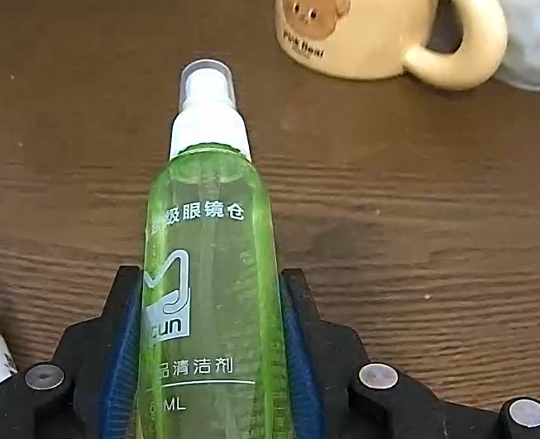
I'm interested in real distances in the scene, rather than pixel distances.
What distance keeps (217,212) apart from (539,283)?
0.147 m

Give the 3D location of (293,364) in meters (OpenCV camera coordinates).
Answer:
(0.005, 0.028, 0.095)

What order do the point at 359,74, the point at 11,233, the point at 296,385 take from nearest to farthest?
the point at 296,385, the point at 11,233, the point at 359,74

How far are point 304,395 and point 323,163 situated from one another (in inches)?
6.03

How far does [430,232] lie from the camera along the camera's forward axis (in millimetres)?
203

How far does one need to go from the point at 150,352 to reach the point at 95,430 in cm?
2.9

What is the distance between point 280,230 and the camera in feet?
0.661

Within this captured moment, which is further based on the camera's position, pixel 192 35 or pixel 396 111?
pixel 192 35

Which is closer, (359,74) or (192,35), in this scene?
(359,74)

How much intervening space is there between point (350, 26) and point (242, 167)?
0.154 meters

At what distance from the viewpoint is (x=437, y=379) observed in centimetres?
16.3

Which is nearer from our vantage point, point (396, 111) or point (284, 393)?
point (284, 393)

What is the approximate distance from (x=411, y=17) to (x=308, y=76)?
0.065 m

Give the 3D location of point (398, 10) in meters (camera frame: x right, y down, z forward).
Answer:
(0.067, -0.103, 0.236)

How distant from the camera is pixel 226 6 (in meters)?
0.320

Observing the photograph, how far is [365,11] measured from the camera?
0.235m

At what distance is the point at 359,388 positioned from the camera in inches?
3.10

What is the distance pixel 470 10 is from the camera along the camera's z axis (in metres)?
0.214

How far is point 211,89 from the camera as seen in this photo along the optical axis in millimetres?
149

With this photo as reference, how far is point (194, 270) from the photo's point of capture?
104 mm

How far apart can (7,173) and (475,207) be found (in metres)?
0.213

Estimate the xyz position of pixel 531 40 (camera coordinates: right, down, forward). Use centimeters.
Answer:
(14.0, -8.8, 23.1)

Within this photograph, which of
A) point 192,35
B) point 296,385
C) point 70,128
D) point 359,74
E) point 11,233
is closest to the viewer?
point 296,385
